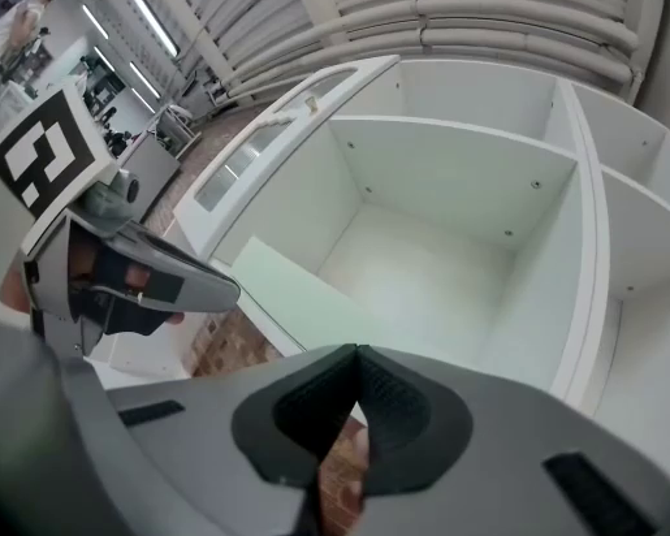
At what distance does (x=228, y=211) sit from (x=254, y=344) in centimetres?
44.3

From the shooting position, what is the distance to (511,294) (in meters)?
0.24

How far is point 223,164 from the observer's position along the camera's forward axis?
401 millimetres

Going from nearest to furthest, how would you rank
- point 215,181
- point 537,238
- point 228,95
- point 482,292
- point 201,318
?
point 537,238 → point 482,292 → point 215,181 → point 201,318 → point 228,95

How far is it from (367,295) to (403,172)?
0.837 feet

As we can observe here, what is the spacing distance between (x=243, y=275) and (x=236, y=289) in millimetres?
79

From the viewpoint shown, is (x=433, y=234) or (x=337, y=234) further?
(x=337, y=234)

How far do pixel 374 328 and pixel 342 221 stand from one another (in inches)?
14.29

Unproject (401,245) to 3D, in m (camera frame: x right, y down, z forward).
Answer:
(0.146, -0.049, 0.413)

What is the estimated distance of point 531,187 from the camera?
0.573ft

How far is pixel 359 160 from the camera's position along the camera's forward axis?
0.36 m

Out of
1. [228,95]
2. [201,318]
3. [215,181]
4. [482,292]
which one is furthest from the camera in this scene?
[228,95]

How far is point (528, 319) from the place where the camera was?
6.14 inches

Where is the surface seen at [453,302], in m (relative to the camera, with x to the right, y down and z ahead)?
(0.219, 0.068, 0.328)

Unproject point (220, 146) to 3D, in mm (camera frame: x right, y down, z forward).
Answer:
(-1118, -1123, 1551)

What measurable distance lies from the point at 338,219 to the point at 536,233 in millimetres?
394

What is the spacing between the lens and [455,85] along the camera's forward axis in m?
0.31

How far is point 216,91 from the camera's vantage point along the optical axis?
1.93 metres

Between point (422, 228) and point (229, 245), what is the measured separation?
38.0 centimetres

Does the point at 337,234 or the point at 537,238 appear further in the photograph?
the point at 337,234

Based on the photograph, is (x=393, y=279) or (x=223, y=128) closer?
(x=393, y=279)

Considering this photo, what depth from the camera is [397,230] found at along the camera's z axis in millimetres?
429

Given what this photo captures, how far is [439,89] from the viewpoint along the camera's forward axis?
1.129 ft
